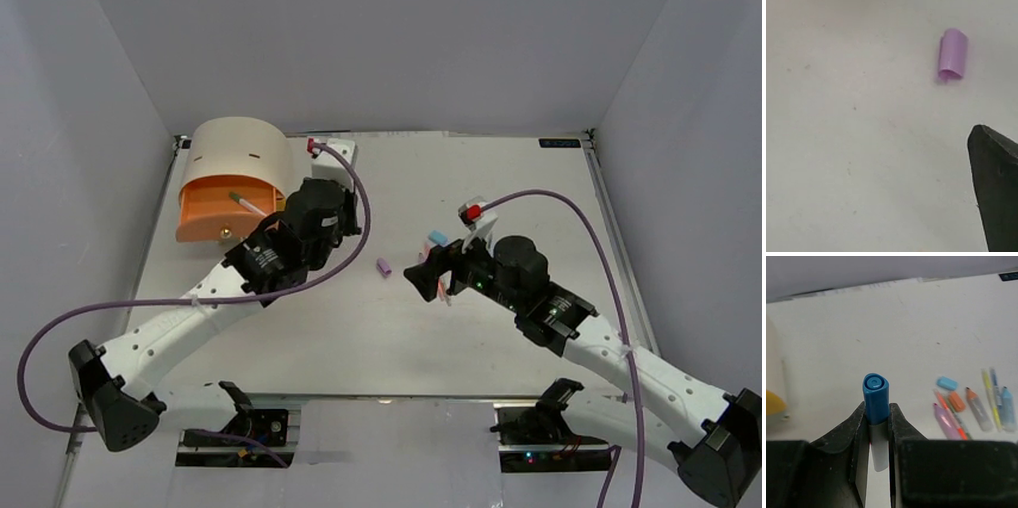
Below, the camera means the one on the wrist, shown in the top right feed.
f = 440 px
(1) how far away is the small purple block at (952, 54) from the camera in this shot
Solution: 0.359 m.
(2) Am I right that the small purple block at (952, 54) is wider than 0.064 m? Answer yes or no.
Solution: No.
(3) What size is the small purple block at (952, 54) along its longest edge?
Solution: 0.044 m.
